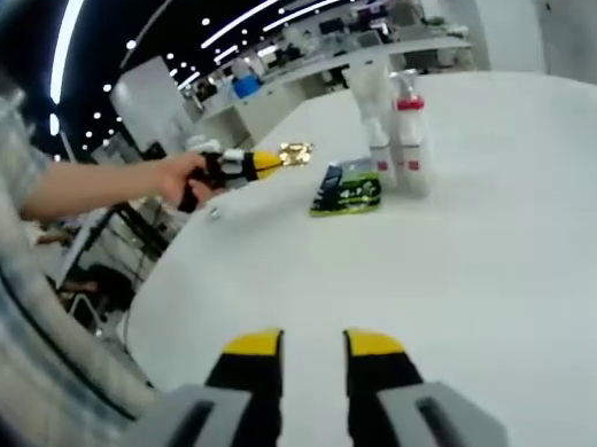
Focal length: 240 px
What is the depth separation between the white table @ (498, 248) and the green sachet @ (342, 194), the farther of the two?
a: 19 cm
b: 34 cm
a: 19 cm
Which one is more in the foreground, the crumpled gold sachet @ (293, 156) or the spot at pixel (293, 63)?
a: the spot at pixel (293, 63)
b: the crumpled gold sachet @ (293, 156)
b: the crumpled gold sachet @ (293, 156)
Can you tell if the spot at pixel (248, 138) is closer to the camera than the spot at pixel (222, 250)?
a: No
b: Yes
a: No
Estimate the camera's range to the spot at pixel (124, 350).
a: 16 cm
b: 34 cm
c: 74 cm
b: 34 cm
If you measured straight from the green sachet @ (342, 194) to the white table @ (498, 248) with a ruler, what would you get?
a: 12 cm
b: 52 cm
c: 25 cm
c: 25 cm
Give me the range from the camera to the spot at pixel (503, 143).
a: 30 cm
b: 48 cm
a: 30 cm
